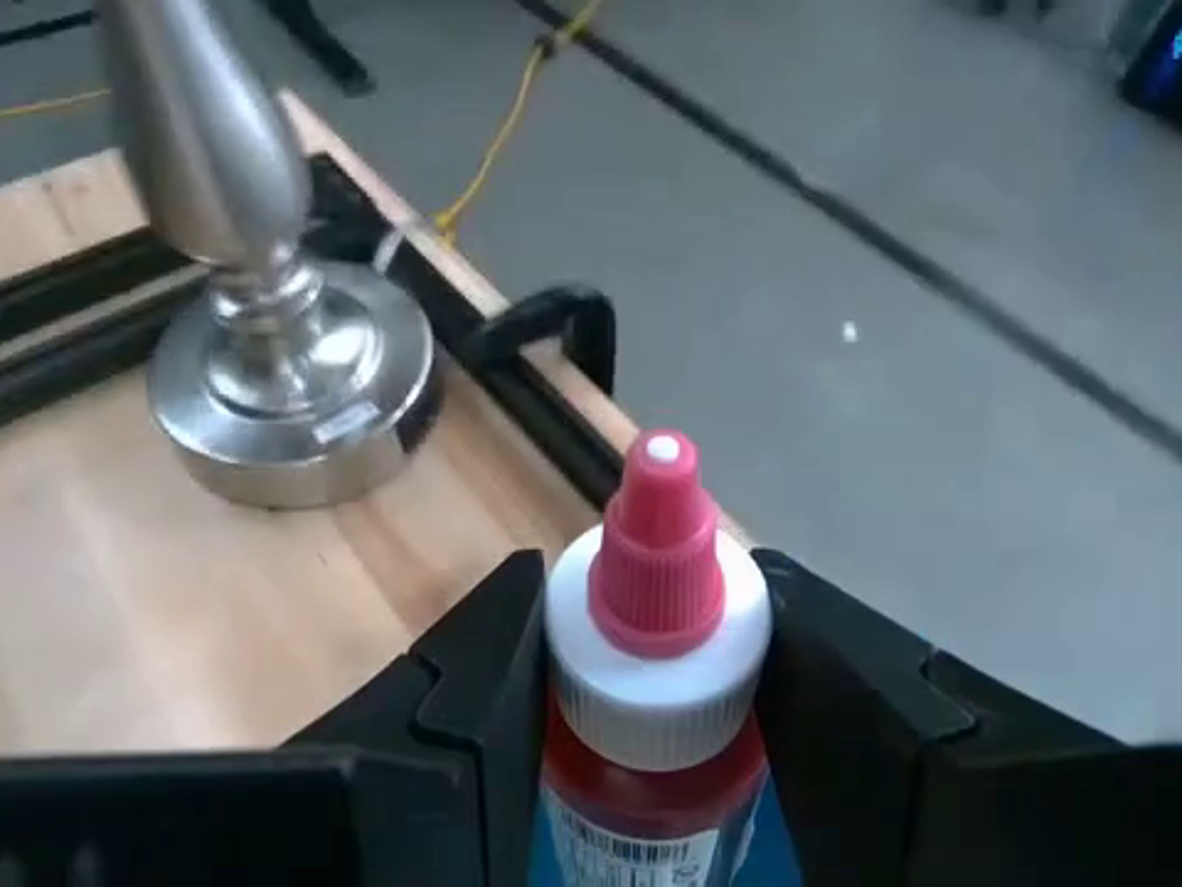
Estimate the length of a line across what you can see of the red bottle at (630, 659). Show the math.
Actual span ≈ 2.2 cm
Edge pixels: (552, 658), (758, 661)
Span in the image = √((758 − 552)² + (661 − 658)²) = 206 px
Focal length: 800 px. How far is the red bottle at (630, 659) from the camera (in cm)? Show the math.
Depth = focal length × actual span / span in the image = 800 × 2.2 / 206 = 8.5 cm
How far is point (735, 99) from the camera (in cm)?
210.6
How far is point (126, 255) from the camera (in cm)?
43.1
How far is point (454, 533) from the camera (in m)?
0.348
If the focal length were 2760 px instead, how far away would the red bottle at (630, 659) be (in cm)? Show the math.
Depth = focal length × actual span / span in the image = 2760 × 2.2 / 206 = 29.5 cm
